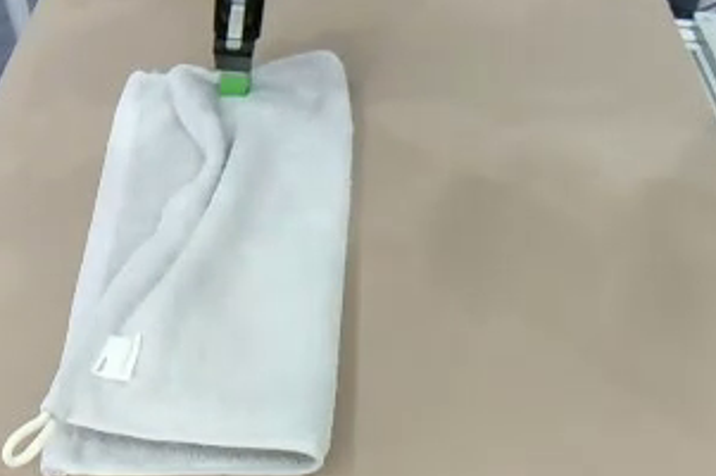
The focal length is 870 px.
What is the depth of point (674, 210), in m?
0.579
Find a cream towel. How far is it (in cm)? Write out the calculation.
Position in the image: (220, 272)
Edge pixels: (84, 257), (345, 274)
Apparent size = sqrt((345 - 84)^2 + (274 - 257)^2) = 262 px
Real size: about 17.5 cm
Distance from the camera = focal length * real size / apparent size = 870 * 17.5 / 262 = 58.1 cm
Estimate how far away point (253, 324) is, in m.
0.527
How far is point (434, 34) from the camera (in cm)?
69.8
